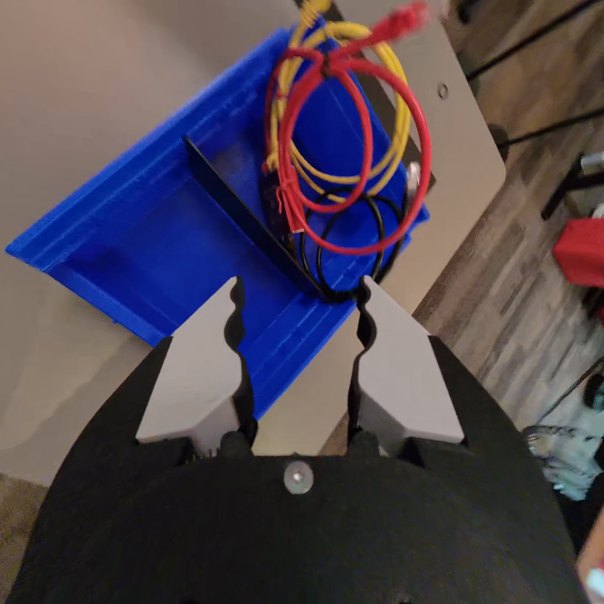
The z-distance from the camera to the blue bin at (147, 248) is 265 mm.
The image puts the red box at (581, 254) at a depth of 1687 mm.
The surface at (458, 252) appears at a camera distance of 1444 mm.
Relative to the camera, the black divider at (235, 202) sits at a depth of 230 mm.
The surface at (458, 256) has a depth from the camera of 1451 mm.
From where the picture was taken, the surface at (599, 168) is about 1882 mm away.
Depth-wise, of the surface at (511, 359) and the surface at (245, 209), the nearer is the surface at (245, 209).
